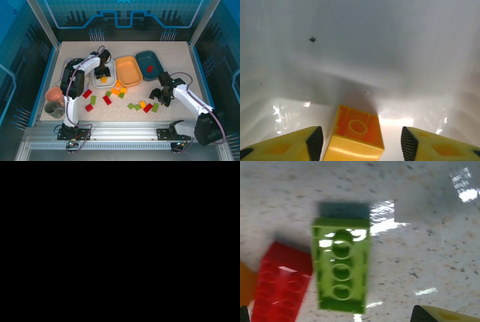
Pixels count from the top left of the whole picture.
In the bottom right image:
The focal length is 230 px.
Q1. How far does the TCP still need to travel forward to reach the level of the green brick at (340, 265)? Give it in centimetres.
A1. 4.5 centimetres from the fingertips.

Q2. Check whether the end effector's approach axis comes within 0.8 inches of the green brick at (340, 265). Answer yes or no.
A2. yes

